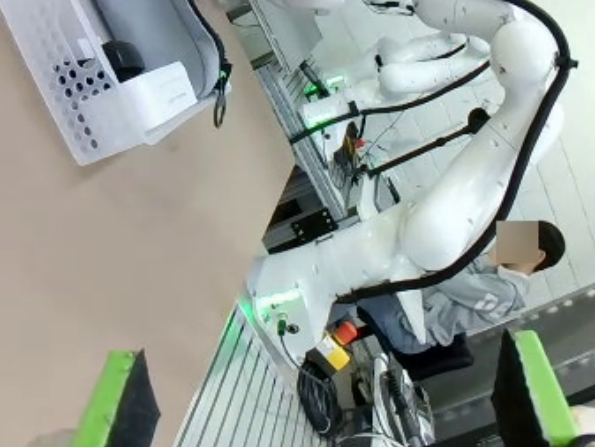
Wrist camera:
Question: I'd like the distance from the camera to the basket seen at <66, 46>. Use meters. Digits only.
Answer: 0.48

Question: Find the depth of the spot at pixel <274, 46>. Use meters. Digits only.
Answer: 1.80

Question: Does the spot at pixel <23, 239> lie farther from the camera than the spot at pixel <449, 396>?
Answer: No.

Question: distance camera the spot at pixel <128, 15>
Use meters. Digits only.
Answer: 0.65

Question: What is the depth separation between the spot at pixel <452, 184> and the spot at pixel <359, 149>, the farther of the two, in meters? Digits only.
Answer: 1.40

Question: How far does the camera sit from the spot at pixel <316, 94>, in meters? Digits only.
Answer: 2.14

